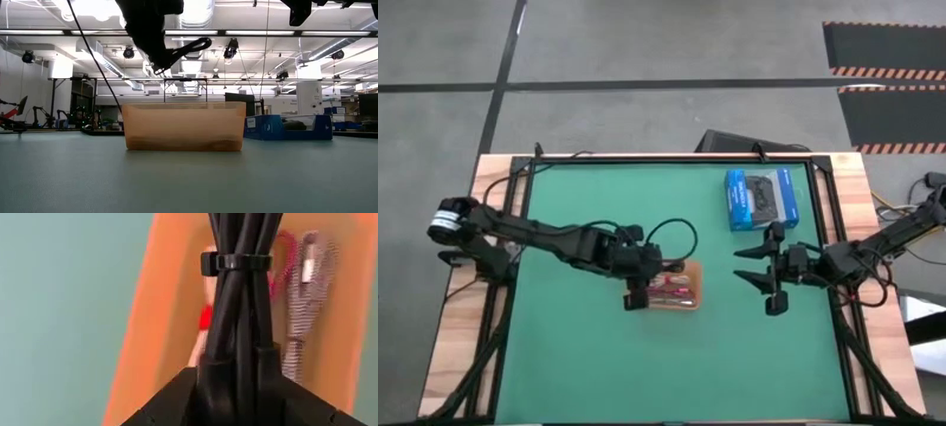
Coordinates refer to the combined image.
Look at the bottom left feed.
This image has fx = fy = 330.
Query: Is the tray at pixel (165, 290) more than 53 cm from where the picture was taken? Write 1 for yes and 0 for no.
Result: 0
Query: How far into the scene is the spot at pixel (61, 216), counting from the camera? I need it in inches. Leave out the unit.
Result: 11.7
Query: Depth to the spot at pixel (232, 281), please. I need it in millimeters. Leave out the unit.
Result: 84
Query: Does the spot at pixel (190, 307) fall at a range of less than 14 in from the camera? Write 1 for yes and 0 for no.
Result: 1
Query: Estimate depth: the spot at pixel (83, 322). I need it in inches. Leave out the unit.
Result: 10.8
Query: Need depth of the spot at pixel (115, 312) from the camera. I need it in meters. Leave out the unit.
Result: 0.274
